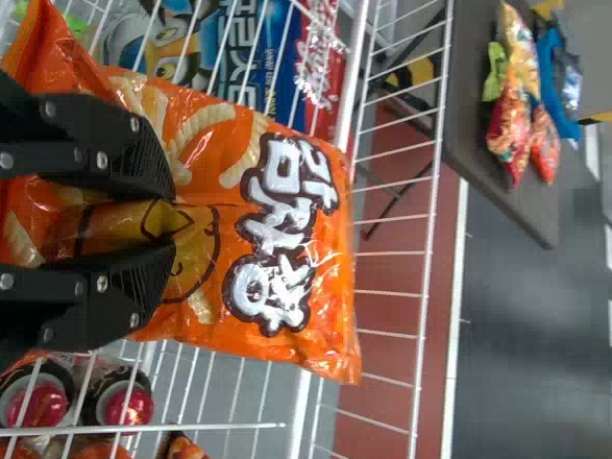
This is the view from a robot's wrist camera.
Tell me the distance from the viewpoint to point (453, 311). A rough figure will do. 2.3 m
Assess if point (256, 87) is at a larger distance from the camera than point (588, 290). No
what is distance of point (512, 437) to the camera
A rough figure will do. 2.7 m
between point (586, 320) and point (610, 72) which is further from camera Point (586, 320)
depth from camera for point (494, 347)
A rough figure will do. 2.6 m
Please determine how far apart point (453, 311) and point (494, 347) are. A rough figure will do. 0.5 m
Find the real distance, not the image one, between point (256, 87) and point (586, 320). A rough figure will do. 4.6 m
